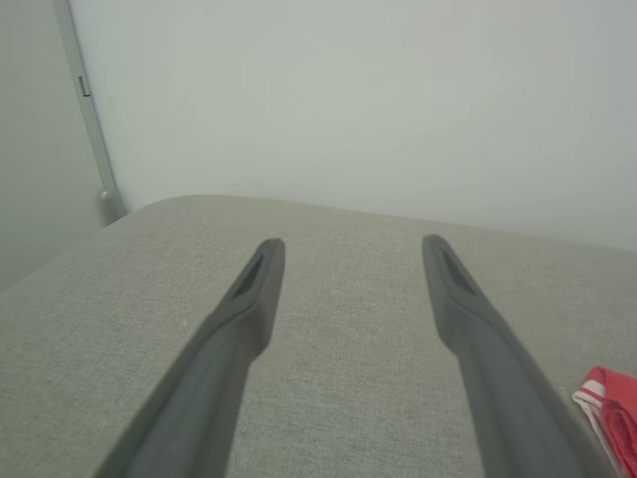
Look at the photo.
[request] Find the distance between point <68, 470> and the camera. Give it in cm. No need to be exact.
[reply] Roughly 21 centimetres from the viewpoint.
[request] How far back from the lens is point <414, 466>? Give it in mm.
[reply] It's about 199 millimetres away.
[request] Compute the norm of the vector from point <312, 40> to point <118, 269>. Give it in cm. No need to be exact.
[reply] It comes to 44 centimetres.
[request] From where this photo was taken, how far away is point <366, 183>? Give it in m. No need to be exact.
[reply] Somewhere near 0.65 metres.
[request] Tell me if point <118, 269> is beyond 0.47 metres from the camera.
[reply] Nope
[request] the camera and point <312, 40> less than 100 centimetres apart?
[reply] Yep
